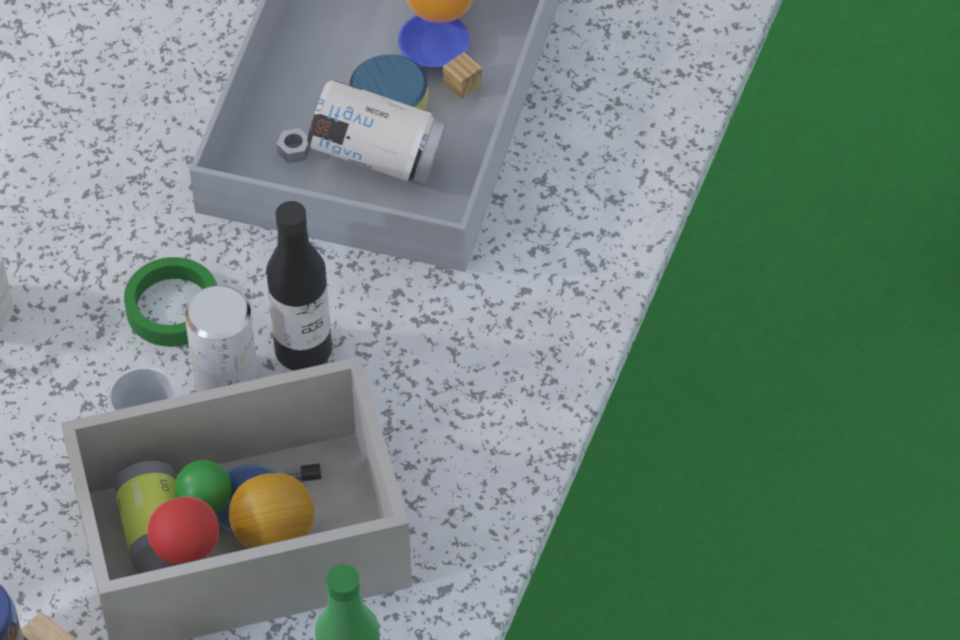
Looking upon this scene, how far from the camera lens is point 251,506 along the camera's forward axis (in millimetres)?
3079

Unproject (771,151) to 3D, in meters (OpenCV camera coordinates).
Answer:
(0.391, -0.226, 4.280)

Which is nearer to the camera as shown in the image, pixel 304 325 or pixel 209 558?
pixel 209 558

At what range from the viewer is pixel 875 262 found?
13.688 ft

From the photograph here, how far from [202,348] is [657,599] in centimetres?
90.7

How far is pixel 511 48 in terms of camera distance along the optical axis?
11.586 ft

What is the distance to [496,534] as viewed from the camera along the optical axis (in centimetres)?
317.1

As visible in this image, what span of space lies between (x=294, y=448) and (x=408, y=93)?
45.0 cm

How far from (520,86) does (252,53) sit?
29.6cm

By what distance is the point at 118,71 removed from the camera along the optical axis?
3520mm

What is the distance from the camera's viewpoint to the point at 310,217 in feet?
11.01

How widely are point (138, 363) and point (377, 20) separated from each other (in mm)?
519

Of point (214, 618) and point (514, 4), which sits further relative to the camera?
point (514, 4)

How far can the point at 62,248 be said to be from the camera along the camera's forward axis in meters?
3.38

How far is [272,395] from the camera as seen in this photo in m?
3.15

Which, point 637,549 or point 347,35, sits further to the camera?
point 637,549

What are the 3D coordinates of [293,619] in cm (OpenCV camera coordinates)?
(-18.2, 29.3, 311.7)
